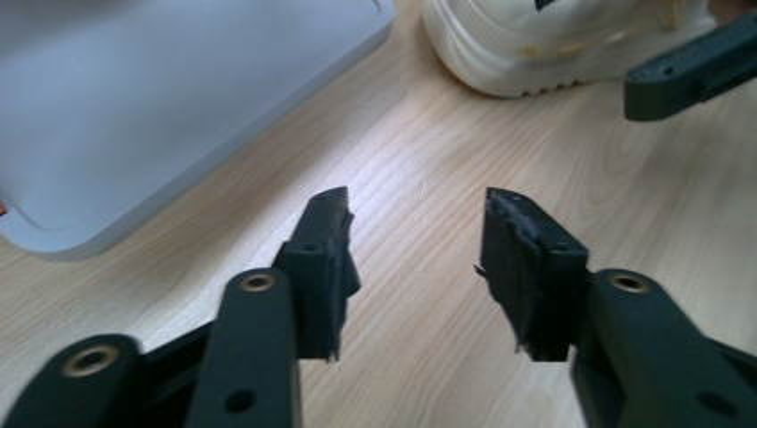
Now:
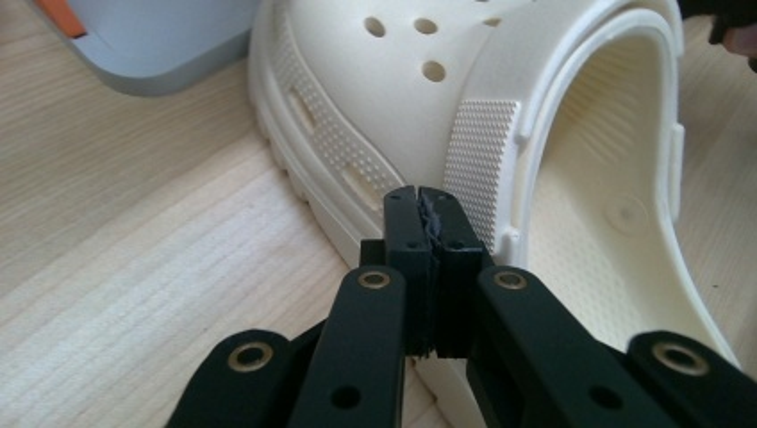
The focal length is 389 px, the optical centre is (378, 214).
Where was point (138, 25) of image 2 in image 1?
[62, 190]
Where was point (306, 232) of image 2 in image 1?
hidden
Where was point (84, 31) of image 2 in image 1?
[5, 209]
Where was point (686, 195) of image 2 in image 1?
hidden
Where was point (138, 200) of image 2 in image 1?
hidden
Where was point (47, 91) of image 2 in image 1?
out of view
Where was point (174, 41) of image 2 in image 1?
[98, 202]
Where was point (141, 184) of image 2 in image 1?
hidden
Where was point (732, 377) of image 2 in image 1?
on the gripper
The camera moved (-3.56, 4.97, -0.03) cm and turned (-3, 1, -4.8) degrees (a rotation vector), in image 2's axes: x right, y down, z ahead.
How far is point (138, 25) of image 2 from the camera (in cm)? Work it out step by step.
Same point in image 1: (62, 190)
Lens distortion: small
Without the rotation = (62, 190) rotated by (3, -1, 4.8) degrees = (53, 142)
Disparity in y = 142 − 25 = 117 px
Pixels from centre = 142 − 214 = -72 px
Depth = (focal length × move down − pixels from centre × move ahead) / disparity = (389 × 4.97 − (-72) × (-0.03)) / 117 = (1933.33 − 2.16) / 117 = 1931.17 / 117 = 16.5 cm
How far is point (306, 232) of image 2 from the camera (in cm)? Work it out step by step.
Same point in image 1: hidden, so can't triangulate
Depth by eye ≈ 15.9 cm
